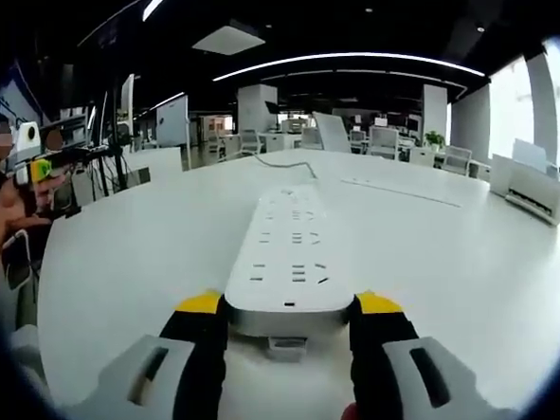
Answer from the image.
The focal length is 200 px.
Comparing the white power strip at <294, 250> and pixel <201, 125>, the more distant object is pixel <201, 125>.
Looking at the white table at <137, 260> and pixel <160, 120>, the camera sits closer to the white table at <137, 260>.
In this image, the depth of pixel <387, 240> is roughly 0.212 m.
